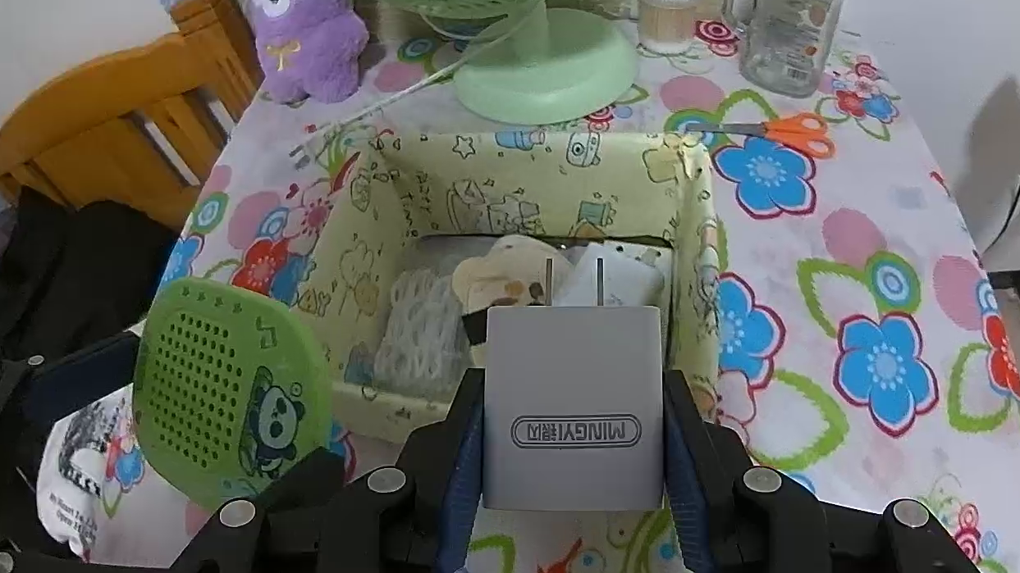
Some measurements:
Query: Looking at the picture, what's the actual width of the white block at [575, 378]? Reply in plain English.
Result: Roughly 1.5in.
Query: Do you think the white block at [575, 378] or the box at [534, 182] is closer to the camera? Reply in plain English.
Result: The white block, by the look of it.
